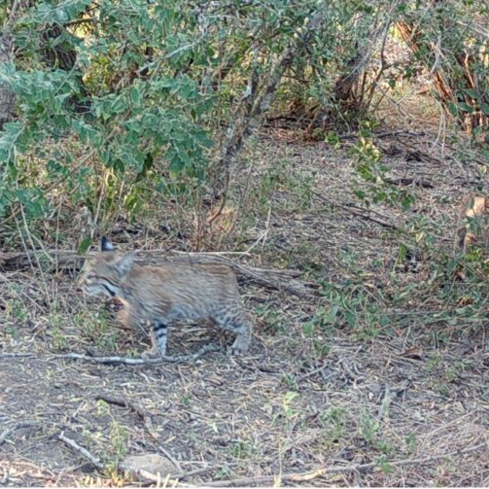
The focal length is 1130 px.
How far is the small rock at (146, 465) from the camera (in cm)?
559.0
